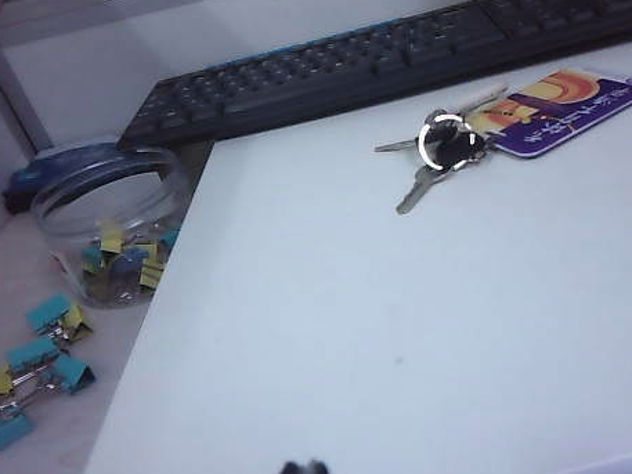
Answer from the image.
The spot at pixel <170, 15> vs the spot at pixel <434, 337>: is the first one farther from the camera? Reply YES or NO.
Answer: YES
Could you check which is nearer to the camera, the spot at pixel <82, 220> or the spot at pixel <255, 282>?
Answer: The spot at pixel <255, 282> is nearer.
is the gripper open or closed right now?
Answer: Can't tell from this view
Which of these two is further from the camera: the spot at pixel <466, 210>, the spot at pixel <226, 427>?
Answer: It would be the spot at pixel <466, 210>.
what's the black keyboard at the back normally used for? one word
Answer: Typing
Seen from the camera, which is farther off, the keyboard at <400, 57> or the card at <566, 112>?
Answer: the keyboard
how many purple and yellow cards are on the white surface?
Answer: Just one
